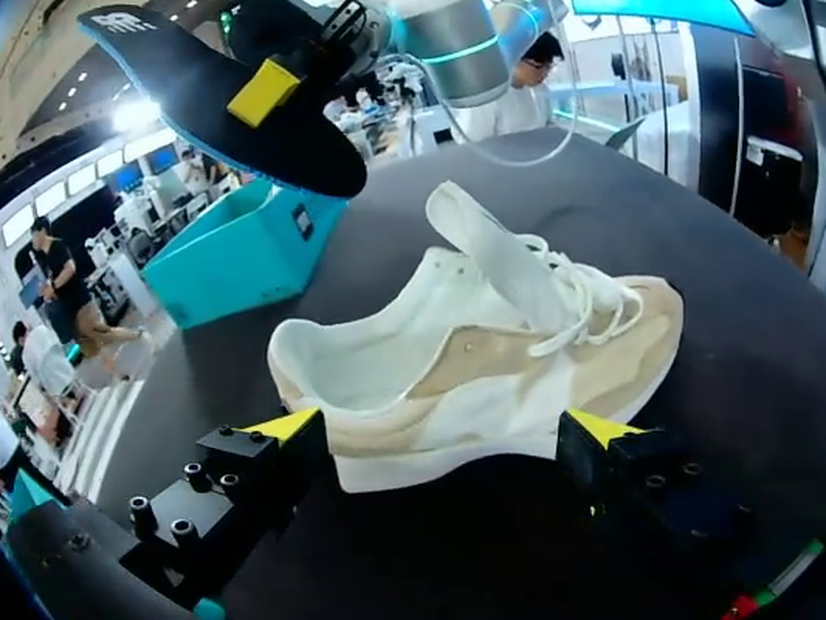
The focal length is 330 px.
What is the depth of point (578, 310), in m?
0.165
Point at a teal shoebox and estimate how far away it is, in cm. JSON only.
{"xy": [247, 254], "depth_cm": 39.6}
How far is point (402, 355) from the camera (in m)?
0.209
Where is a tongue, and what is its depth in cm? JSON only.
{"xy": [521, 278], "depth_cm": 13.8}
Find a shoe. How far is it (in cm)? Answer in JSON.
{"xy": [504, 335], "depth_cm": 14.7}
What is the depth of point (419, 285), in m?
0.208
